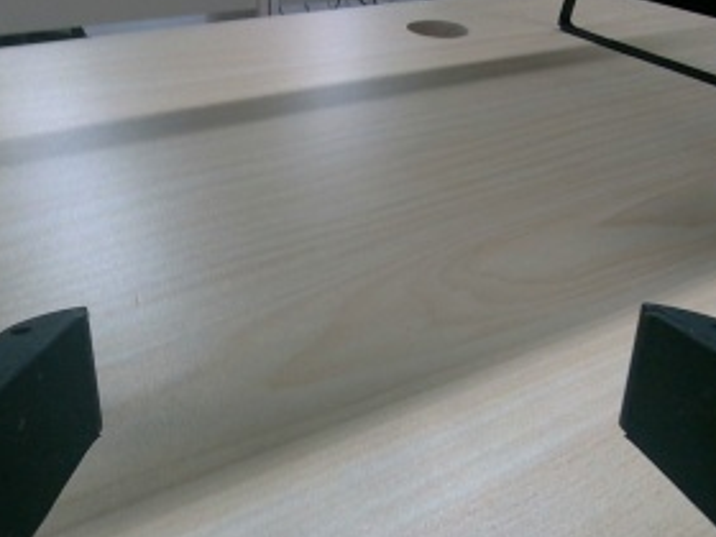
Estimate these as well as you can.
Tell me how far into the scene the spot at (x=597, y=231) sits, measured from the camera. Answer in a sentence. I'd say 193 millimeters.
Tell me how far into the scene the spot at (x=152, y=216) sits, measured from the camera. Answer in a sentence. I'd say 179 millimeters.
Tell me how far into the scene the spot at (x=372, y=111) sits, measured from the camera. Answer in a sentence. I'd say 264 millimeters.
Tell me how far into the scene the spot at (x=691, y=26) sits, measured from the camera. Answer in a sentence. I'd say 441 millimeters.
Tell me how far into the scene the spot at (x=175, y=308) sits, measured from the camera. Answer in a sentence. I'd say 145 millimeters.
